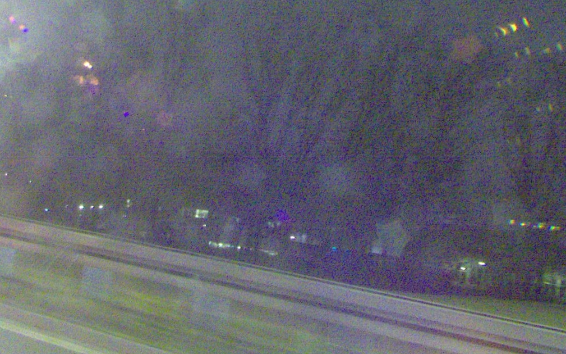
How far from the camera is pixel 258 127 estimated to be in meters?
72.8

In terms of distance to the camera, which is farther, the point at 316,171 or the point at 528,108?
the point at 528,108

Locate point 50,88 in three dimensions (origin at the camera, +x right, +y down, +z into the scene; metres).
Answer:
(-18.76, -6.87, 42.40)

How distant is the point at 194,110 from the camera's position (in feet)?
148

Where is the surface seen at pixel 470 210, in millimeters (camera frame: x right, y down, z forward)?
(14246, 2479, 45709)

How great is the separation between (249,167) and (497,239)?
21.7 meters

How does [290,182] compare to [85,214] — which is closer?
[85,214]

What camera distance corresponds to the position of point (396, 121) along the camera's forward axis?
46037 millimetres

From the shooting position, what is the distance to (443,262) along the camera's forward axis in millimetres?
57955

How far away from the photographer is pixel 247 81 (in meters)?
73.3

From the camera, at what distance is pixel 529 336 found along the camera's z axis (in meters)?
9.03

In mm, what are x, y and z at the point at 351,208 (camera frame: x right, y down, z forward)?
(4886, 2238, 41978)

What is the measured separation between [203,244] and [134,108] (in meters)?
15.3

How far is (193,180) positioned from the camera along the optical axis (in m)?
44.3

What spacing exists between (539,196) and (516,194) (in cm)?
175

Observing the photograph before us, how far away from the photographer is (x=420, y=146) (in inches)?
1720

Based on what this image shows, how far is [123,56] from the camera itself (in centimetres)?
6988

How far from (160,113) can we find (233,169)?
61.0 feet

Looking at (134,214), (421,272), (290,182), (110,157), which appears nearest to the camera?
(110,157)

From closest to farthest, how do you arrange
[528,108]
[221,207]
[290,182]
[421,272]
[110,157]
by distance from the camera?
1. [110,157]
2. [221,207]
3. [290,182]
4. [421,272]
5. [528,108]

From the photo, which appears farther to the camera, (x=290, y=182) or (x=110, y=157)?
(x=290, y=182)

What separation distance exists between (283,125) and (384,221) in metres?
22.3

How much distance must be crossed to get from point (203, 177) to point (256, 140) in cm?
520
